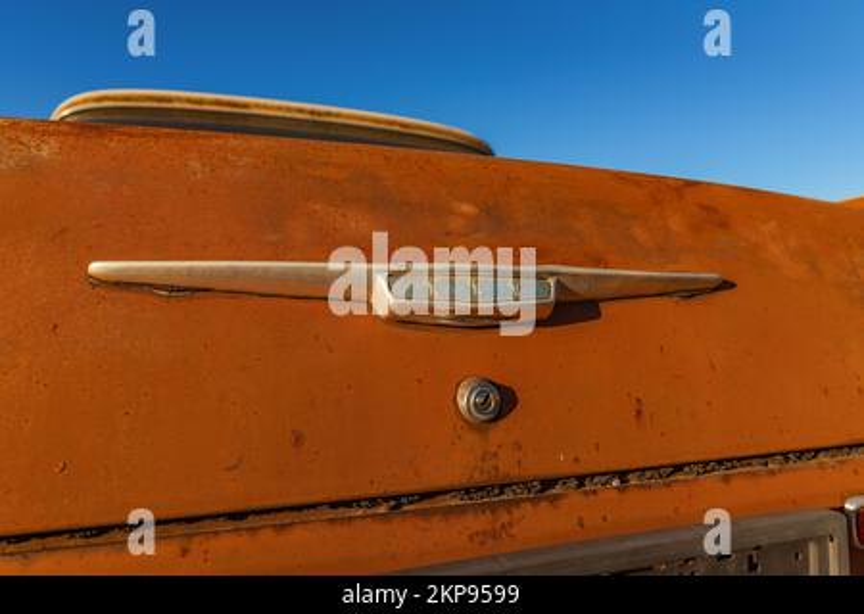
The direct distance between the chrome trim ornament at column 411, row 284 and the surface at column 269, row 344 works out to 11.0 cm.
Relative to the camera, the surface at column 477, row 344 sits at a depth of 71.4 cm.
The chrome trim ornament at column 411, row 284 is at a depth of 69.8 cm.
